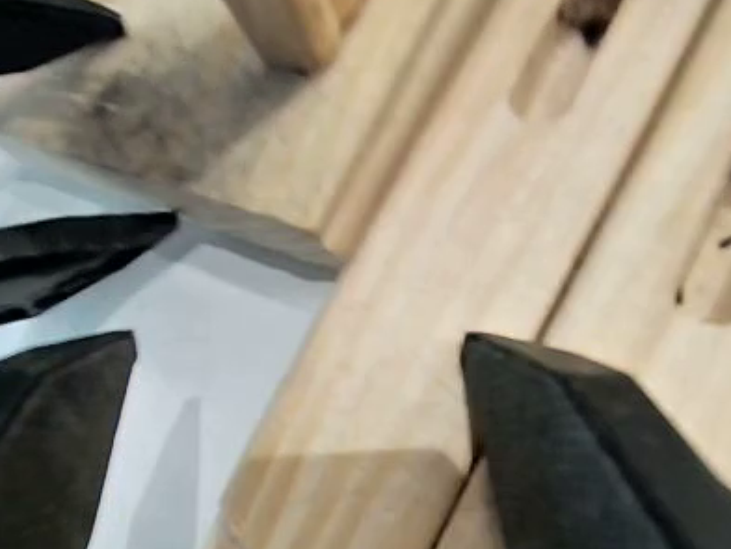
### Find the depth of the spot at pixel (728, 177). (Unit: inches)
Approximately 4.2 inches.

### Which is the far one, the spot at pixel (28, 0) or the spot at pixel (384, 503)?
The spot at pixel (28, 0) is further.

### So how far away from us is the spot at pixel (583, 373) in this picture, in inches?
About 2.9 inches from the camera.

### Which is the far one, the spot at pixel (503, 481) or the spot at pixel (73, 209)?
The spot at pixel (73, 209) is the more distant one.

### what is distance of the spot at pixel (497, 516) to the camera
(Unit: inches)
The spot at pixel (497, 516) sits about 3.6 inches away.

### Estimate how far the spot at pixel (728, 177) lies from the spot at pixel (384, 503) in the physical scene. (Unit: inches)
Straight line: 3.1 inches.

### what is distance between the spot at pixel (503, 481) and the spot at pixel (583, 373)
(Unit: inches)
It's about 0.8 inches.

